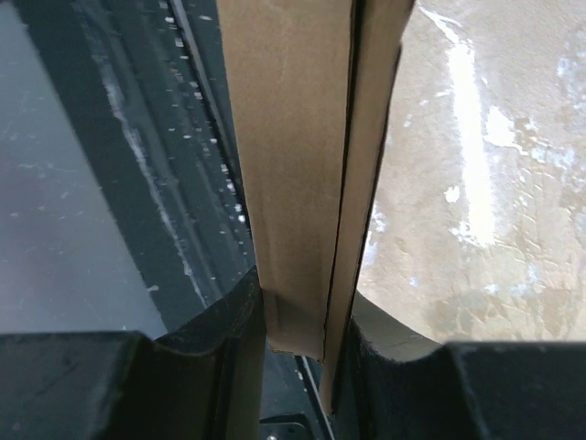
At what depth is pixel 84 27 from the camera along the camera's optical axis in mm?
242

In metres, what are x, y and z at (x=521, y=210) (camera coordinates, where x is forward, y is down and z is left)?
(0.232, -0.010, -0.144)

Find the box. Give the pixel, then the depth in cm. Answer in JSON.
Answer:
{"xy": [293, 137], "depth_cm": 7.5}

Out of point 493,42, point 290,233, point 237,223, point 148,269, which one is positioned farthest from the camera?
point 148,269

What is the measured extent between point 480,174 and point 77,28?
28.7cm

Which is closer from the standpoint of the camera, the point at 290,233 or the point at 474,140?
the point at 290,233

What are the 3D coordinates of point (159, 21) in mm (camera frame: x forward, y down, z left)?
(234, -134, 92)

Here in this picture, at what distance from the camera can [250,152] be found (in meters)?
0.079

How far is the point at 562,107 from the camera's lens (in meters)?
0.206

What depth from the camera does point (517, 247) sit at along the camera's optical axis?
0.790ft

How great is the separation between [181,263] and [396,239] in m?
0.173

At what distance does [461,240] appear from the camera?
248mm

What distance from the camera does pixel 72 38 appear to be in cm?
24.7

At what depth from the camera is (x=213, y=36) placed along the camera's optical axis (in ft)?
0.777

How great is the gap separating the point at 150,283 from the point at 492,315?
278 millimetres

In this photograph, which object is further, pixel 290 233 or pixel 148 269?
pixel 148 269

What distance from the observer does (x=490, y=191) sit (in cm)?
23.2

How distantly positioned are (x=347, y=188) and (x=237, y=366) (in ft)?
0.140
